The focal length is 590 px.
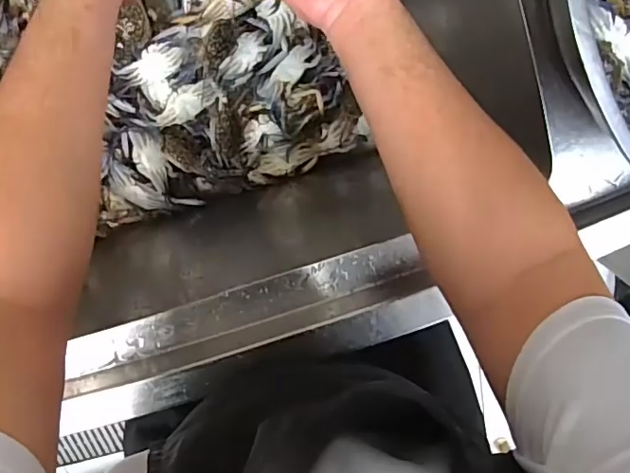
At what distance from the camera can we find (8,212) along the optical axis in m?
0.280

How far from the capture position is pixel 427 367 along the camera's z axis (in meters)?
0.567

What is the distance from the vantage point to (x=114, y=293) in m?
0.790

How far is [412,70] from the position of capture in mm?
372

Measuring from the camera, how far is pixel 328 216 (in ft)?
2.550

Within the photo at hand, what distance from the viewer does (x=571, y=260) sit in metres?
0.321

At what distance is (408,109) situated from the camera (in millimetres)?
368

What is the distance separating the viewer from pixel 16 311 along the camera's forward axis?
27.2cm

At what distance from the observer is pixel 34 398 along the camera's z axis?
0.880ft
